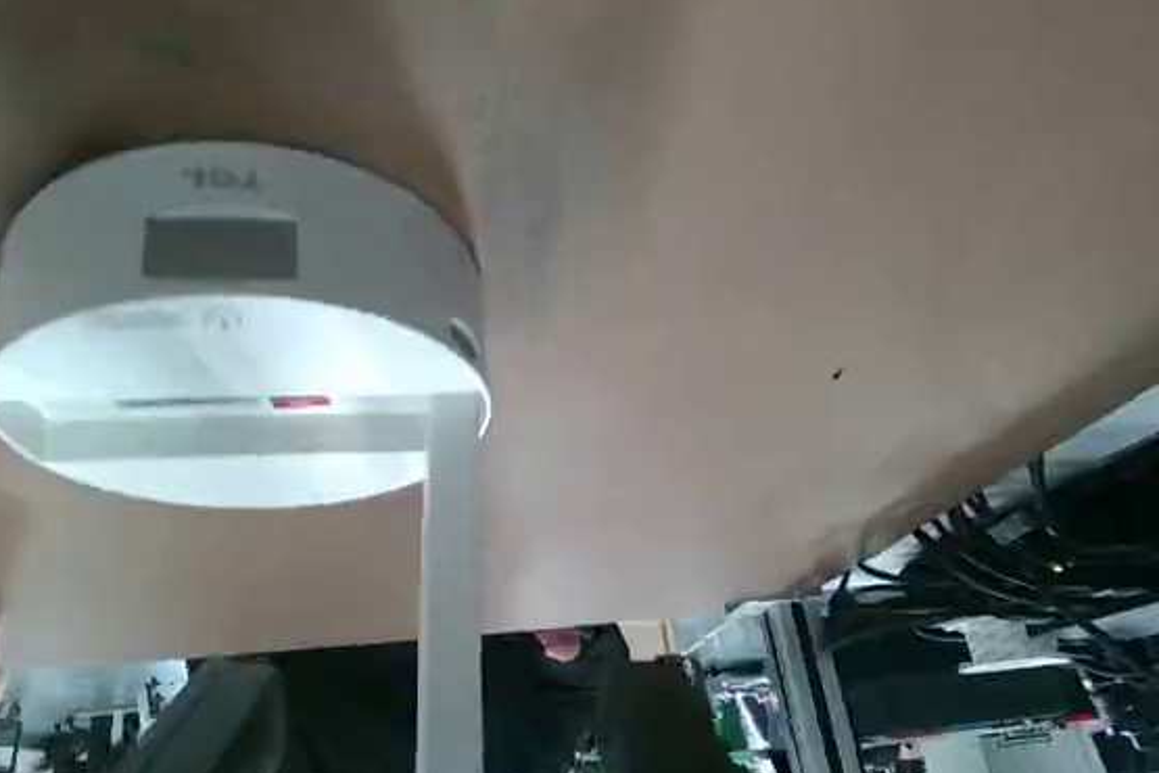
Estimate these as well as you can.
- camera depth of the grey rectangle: 5.9 in
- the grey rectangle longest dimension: 1.1 in
